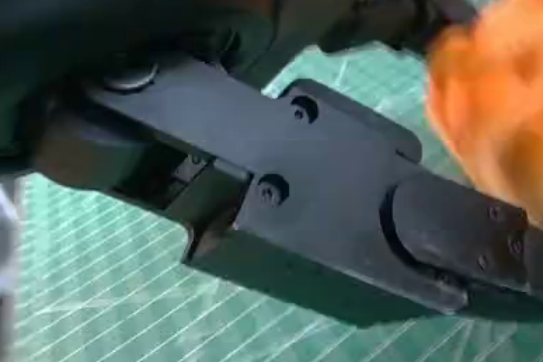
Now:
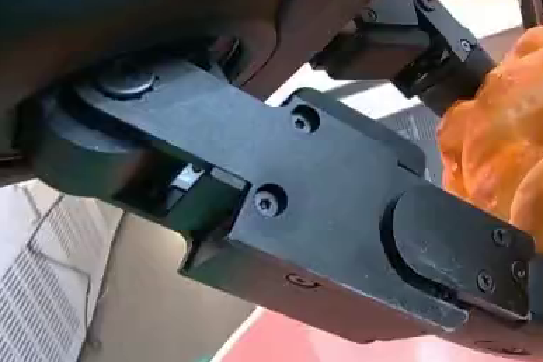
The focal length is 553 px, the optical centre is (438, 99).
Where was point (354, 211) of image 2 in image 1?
moved
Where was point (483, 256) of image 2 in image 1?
on the gripper
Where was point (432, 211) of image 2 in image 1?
on the gripper
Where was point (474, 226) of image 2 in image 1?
on the gripper
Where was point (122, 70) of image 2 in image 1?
on the gripper
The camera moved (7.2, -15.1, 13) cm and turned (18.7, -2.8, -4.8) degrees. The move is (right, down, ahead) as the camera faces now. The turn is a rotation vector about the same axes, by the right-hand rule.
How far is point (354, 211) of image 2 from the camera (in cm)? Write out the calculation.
Same point in image 1: it moved, so can't triangulate
Depth by eye ≈ 7.6 cm
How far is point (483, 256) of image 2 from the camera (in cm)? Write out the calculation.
Same point in image 1: it moves with the camera, so can't triangulate
Depth by eye ≈ 8.7 cm
